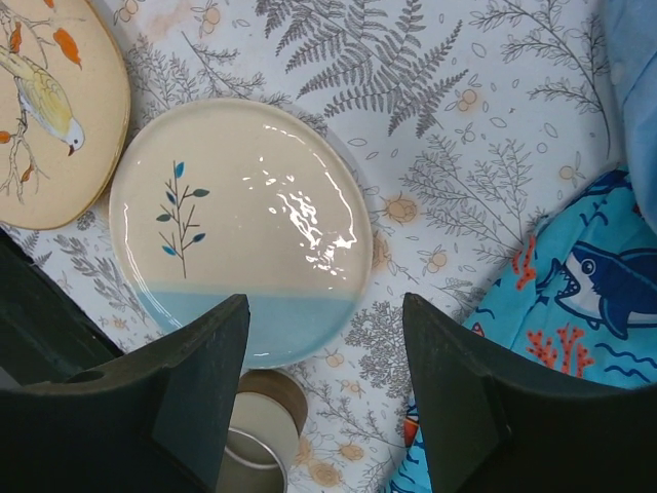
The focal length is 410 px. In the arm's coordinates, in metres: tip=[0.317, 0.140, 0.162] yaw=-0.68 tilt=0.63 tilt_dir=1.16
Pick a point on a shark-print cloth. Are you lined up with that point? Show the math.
Shark-print cloth: at (580, 282)
Going straight down, the gripper lands at: (366, 226)
Offset right in the image ~ 0.131 m
Offset up in the image ~ -0.024 m
Image right, in the arm's axes = (cos(yaw), sin(yaw)) = (cos(-0.68), sin(-0.68)) = (0.778, -0.629)
Image up, in the arm's axes = (-sin(yaw), cos(yaw)) = (0.629, 0.778)
Move = offset right * image right + offset up * image up = 0.131 * (0.778, -0.629) + (-0.024) * (0.629, 0.778) = (0.087, -0.101) m
Goal = tip + move = (0.317, 0.140) + (0.087, -0.101) = (0.404, 0.039) m
Distance to move = sqrt(0.087**2 + (-0.101)**2) = 0.133 m
Lined up (within 0.02 m)? 0.133 >= 0.02, so no
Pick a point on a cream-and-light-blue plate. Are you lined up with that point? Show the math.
Cream-and-light-blue plate: at (233, 199)
Going straight down, the gripper lands at: (366, 226)
Offset right in the image ~ -0.099 m
Offset up in the image ~ 0.015 m
Image right, in the arm's axes = (cos(yaw), sin(yaw)) = (cos(-0.68), sin(-0.68)) = (0.778, -0.629)
Image up, in the arm's axes = (-sin(yaw), cos(yaw)) = (0.629, 0.778)
Move = offset right * image right + offset up * image up = -0.099 * (0.778, -0.629) + 0.015 * (0.629, 0.778) = (-0.068, 0.074) m
Goal = tip + move = (0.317, 0.140) + (-0.068, 0.074) = (0.249, 0.214) m
Distance to move = sqrt((-0.068)**2 + 0.074**2) = 0.100 m
Lined up (within 0.02 m)? 0.100 >= 0.02, so no
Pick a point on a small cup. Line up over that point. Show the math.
Small cup: at (270, 410)
Going straight down, the gripper lands at: (366, 226)
Offset right in the image ~ -0.062 m
Offset up in the image ~ -0.133 m
Image right, in the arm's axes = (cos(yaw), sin(yaw)) = (cos(-0.68), sin(-0.68)) = (0.778, -0.629)
Image up, in the arm's axes = (-sin(yaw), cos(yaw)) = (0.629, 0.778)
Move = offset right * image right + offset up * image up = -0.062 * (0.778, -0.629) + (-0.133) * (0.629, 0.778) = (-0.132, -0.064) m
Goal = tip + move = (0.317, 0.140) + (-0.132, -0.064) = (0.185, 0.076) m
Distance to move = sqrt((-0.132)**2 + (-0.064)**2) = 0.147 m
Lined up already (within 0.02 m)? 0.147 >= 0.02, so no
